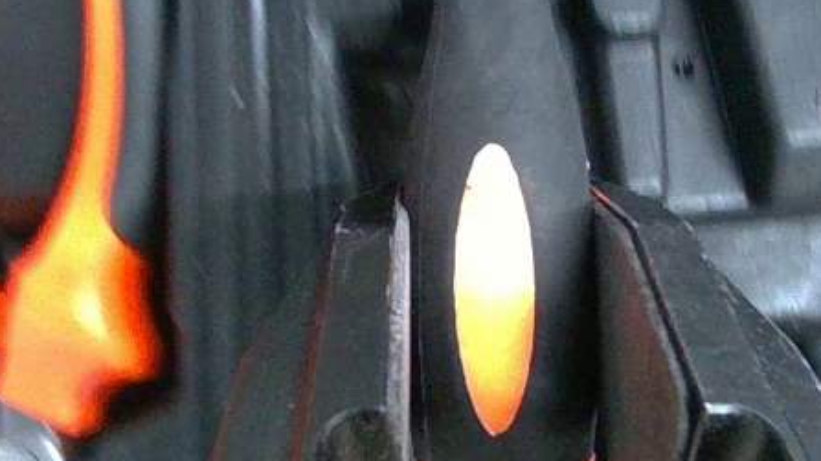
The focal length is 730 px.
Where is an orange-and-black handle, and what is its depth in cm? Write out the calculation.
Location: (496, 177)
Edge pixels: (406, 203), (588, 196)
Apparent span = √((588 − 406)² + (203 − 196)²) = 182 px
Actual span ≈ 2.0 cm
Depth = focal length × actual span / apparent span = 730 × 2.0 / 182 = 8.0 cm
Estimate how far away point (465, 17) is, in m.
0.084
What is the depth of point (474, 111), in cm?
8.0
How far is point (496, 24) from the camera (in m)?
0.083
